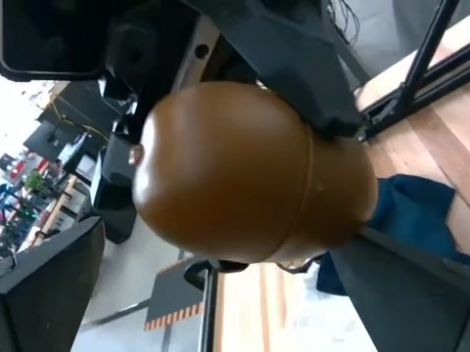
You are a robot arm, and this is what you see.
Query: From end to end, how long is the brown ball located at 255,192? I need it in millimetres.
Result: 58 millimetres.
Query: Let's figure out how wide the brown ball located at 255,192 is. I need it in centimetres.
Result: 4.0 centimetres.
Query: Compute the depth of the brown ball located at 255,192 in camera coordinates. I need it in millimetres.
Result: 67 millimetres.
